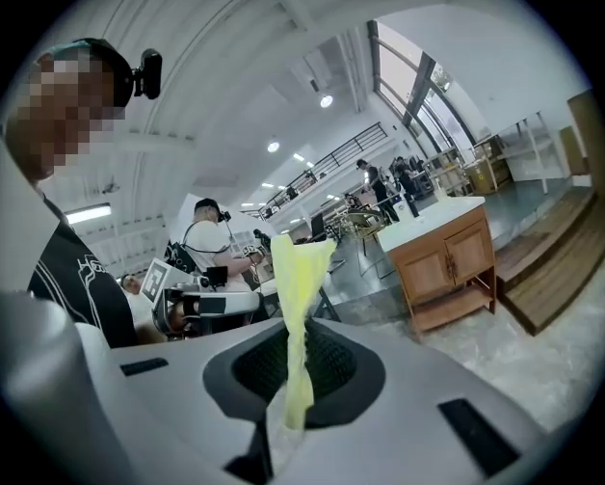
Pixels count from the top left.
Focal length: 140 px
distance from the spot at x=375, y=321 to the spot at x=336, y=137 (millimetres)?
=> Roughly 6870 mm
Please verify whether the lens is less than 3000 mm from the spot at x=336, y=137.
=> No
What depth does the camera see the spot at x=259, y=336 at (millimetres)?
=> Roughly 73 mm
